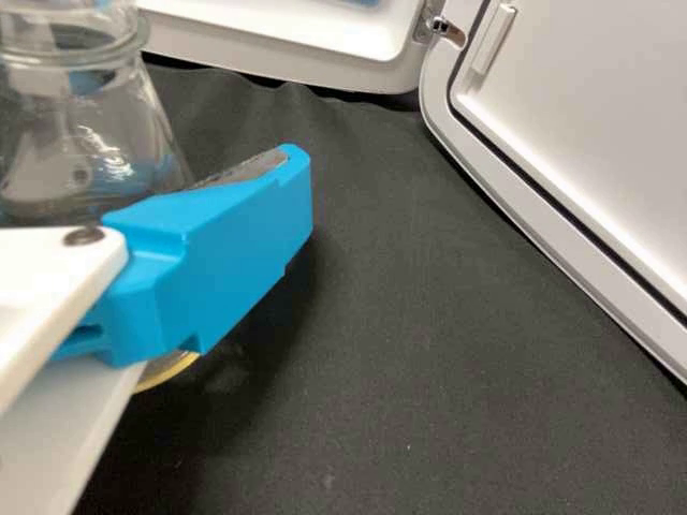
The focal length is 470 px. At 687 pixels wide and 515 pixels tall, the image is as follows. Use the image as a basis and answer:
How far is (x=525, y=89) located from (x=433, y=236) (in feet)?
0.289

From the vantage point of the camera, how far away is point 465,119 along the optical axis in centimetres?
27.1

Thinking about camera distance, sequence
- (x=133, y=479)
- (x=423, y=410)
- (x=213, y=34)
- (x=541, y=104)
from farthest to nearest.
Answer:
1. (x=213, y=34)
2. (x=541, y=104)
3. (x=423, y=410)
4. (x=133, y=479)

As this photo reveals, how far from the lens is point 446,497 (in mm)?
154

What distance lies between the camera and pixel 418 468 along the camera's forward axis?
15.9 cm

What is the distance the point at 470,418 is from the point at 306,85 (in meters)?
0.229

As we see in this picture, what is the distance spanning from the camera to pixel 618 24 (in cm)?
19.8

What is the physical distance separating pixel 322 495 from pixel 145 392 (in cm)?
6.6

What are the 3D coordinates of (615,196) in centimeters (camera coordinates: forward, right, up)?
(21.3, 12.5, 2.8)

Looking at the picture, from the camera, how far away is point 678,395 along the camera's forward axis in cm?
20.6

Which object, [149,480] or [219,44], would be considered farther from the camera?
[219,44]

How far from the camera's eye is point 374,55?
0.299m

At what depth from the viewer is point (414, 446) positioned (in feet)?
0.537

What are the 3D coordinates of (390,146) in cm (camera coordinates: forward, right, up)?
(28.8, 3.1, 6.9)

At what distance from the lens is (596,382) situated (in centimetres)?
20.1

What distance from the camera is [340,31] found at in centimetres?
31.0

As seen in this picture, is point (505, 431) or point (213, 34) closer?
point (505, 431)

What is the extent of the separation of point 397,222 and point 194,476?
0.495ft

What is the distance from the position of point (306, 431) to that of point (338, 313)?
52 millimetres

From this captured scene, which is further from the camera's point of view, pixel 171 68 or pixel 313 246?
pixel 171 68

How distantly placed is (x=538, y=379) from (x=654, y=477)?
0.052 m

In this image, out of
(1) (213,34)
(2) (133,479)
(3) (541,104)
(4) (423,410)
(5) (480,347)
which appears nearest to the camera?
(2) (133,479)

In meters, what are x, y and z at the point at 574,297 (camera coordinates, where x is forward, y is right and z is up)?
(0.233, 0.116, -0.019)
